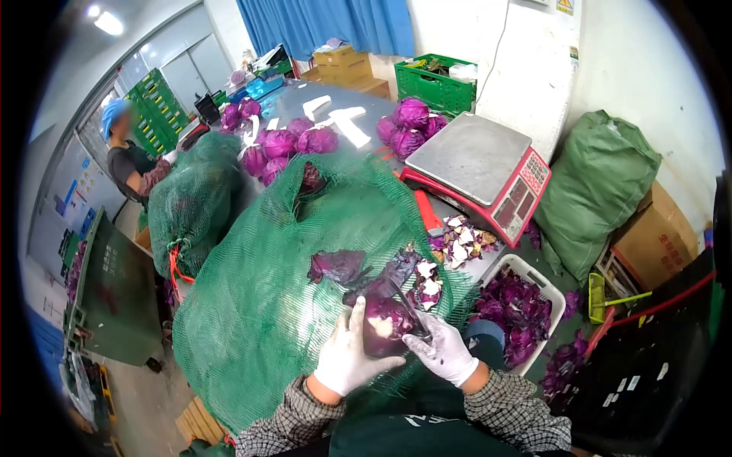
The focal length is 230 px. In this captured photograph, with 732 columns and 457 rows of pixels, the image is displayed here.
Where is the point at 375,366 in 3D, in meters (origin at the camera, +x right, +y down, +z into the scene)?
(0.001, 0.198, 0.298)

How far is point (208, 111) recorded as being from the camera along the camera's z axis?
125.5 cm

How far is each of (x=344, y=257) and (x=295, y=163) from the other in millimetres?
260

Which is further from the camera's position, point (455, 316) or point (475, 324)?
point (475, 324)

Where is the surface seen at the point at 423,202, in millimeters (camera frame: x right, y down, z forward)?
(118, -68, 557)

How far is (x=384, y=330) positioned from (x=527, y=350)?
0.842 metres

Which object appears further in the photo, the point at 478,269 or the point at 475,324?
the point at 475,324

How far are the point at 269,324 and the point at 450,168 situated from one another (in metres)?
0.505

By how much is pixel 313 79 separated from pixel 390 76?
3.548 ft

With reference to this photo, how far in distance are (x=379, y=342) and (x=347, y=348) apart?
0.052m

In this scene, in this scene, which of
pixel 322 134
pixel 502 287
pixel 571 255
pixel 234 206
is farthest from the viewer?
pixel 571 255

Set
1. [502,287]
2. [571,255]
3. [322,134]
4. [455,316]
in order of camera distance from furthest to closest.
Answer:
[571,255] → [502,287] → [322,134] → [455,316]

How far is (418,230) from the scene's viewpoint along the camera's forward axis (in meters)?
0.498

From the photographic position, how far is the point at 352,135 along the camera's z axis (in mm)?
791

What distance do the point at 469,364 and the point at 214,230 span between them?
0.712m

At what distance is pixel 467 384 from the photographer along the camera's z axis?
0.255 metres

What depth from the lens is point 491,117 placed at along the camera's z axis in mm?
1007

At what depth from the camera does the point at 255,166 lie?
70.5 centimetres

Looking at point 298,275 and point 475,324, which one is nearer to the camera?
point 298,275

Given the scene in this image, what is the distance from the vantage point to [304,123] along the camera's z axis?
0.726m

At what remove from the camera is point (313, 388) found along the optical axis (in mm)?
264

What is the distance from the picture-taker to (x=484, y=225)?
0.472 m

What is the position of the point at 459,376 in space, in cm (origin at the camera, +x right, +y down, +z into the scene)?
(11.7, 20.3, 26.2)
